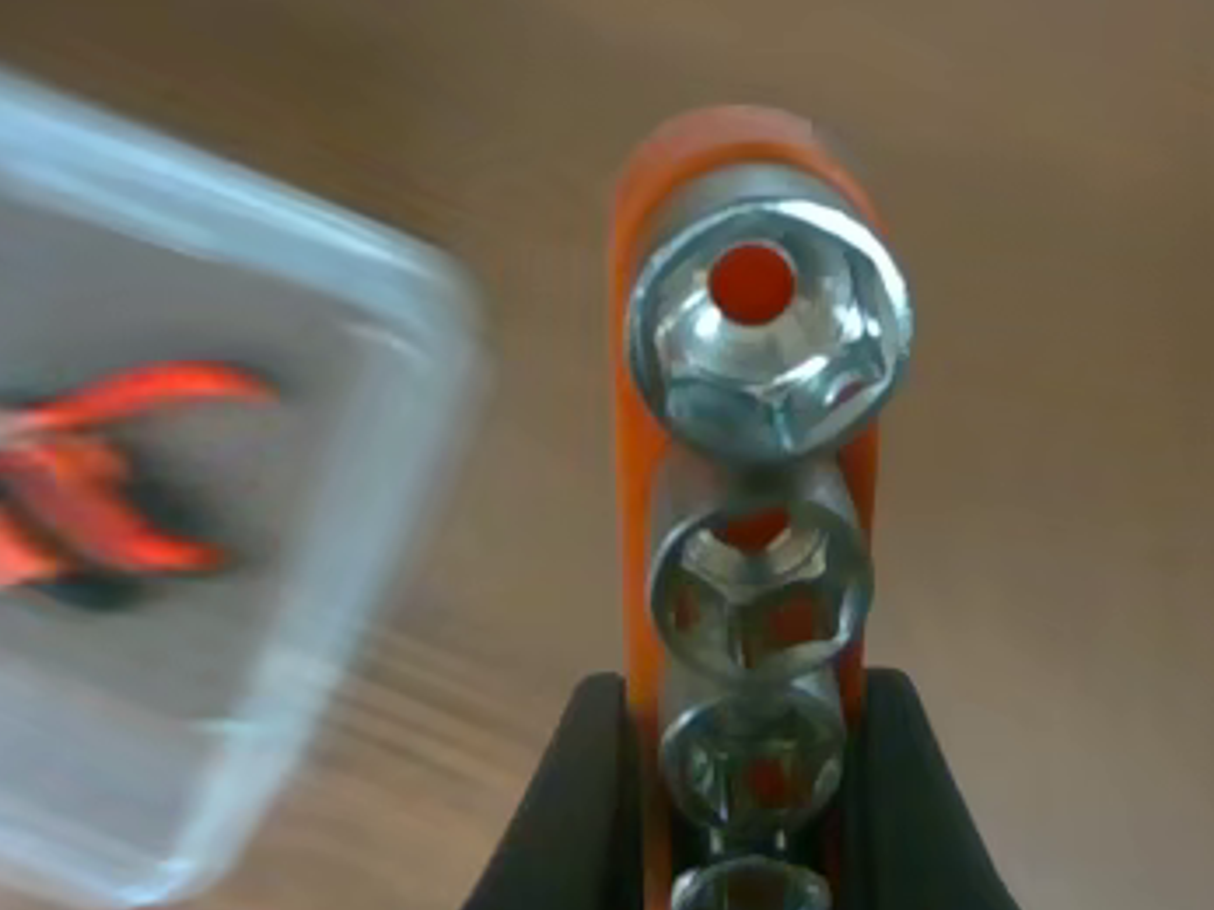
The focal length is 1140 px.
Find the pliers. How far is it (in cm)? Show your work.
Position in the image: (47, 530)
Edge pixels: (69, 397), (92, 606)
Apparent span = √((92 − 69)² + (606 − 397)²) = 210 px
Real span ≈ 7.4 cm
Depth = focal length × real span / apparent span = 1140 × 7.4 / 210 = 40.2 cm
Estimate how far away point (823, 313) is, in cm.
6.3
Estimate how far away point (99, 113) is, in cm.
42.9
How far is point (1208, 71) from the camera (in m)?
0.440
